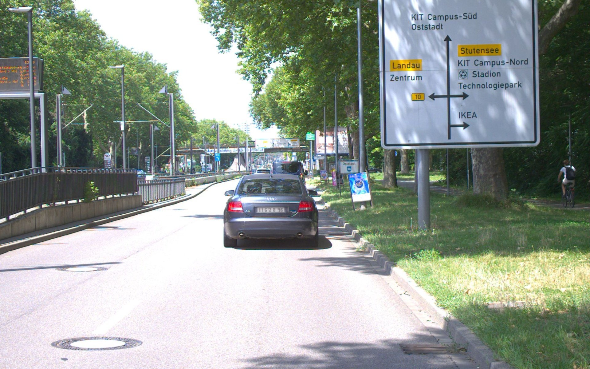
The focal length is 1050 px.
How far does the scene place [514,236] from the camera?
18.5 meters

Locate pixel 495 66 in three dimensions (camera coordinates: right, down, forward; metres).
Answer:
(4.19, -2.34, 21.76)

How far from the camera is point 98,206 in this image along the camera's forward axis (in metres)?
29.1

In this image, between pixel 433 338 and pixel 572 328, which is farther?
pixel 433 338

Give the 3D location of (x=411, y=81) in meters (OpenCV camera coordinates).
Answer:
(2.47, -2.04, 21.89)

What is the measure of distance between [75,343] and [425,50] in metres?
13.9

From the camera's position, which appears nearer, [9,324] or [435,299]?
[9,324]

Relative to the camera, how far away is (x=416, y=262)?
15.2 metres

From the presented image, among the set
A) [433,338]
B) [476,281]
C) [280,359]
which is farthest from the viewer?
[476,281]

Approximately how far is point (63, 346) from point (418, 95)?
1381cm

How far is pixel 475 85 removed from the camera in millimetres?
21797

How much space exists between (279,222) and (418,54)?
17.2 ft

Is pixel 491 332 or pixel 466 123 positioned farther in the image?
pixel 466 123

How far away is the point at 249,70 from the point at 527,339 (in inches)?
2582

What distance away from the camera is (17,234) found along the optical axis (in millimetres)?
20697

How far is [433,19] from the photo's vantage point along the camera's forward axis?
21.8 m

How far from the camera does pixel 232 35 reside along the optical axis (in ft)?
246

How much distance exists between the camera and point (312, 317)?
1099 cm

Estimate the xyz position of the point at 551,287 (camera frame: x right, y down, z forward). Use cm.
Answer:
(281, 115, 1144)

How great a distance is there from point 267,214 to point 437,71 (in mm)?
5278

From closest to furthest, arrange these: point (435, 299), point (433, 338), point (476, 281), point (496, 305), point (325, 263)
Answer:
point (433, 338)
point (496, 305)
point (435, 299)
point (476, 281)
point (325, 263)

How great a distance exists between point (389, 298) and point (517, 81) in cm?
1031

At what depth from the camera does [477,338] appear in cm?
901
